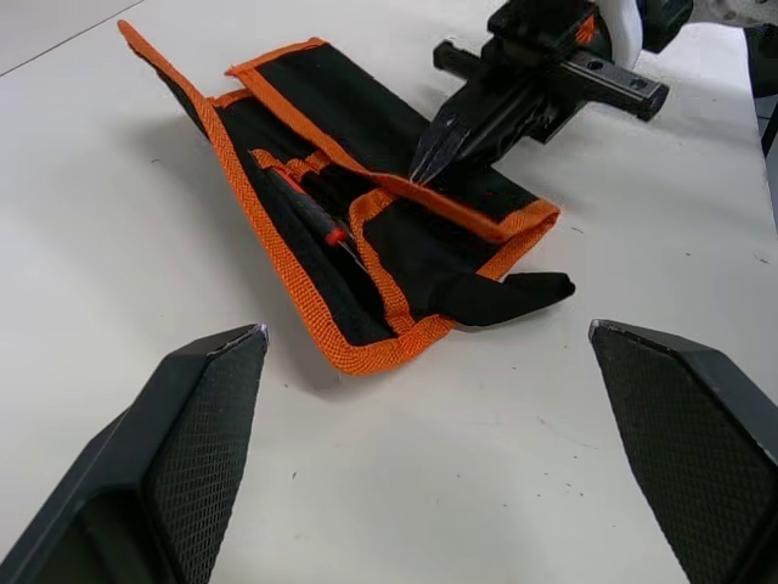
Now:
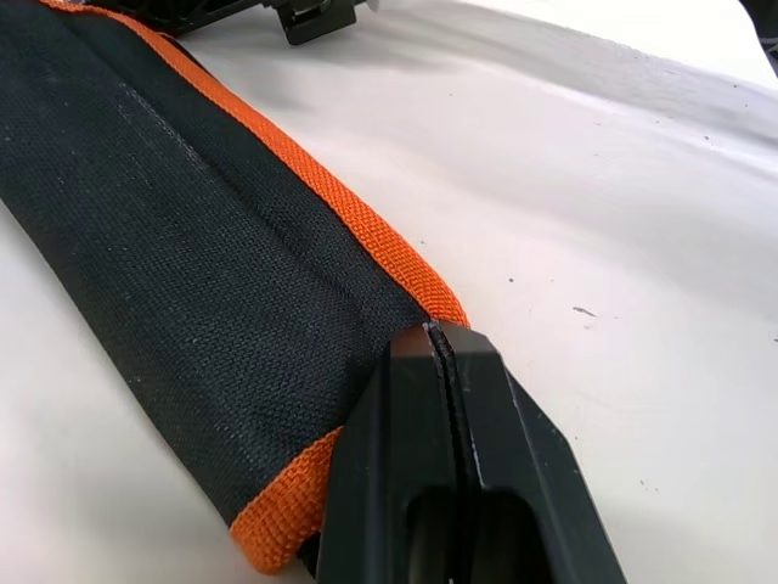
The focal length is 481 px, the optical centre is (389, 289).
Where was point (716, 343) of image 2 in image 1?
[651, 254]
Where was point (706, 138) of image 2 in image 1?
[680, 140]
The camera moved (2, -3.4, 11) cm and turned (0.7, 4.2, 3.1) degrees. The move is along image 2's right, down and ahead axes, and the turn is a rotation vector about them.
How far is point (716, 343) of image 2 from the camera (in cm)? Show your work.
Same point in image 1: (651, 254)
Lens distortion: small
Without the rotation = (651, 254) rotated by (-0.7, -4.2, -3.1) degrees = (605, 248)
Disparity in x = 605 - 716 = -111 px
Pixels from centre = 605 - 389 = 216 px
Depth = (focal length * move right - pixels from centre * move ahead) / disparity = (481 * 2 - 216 * 11) / (-111) = (962 - 2376) / (-111) = -1414 / (-111) = 12.7 cm
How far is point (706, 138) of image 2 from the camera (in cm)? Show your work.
Same point in image 1: (680, 140)
Lens distortion: small
Without the rotation = (680, 140) rotated by (-0.7, -4.2, -3.1) degrees = (625, 138)
Disparity in x = 625 - 706 = -81 px
Pixels from centre = 625 - 389 = 236 px
Depth = (focal length * move right - pixels from centre * move ahead) / disparity = (481 * 2 - 236 * 11) / (-81) = (962 - 2596) / (-81) = -1634 / (-81) = 20.2 cm
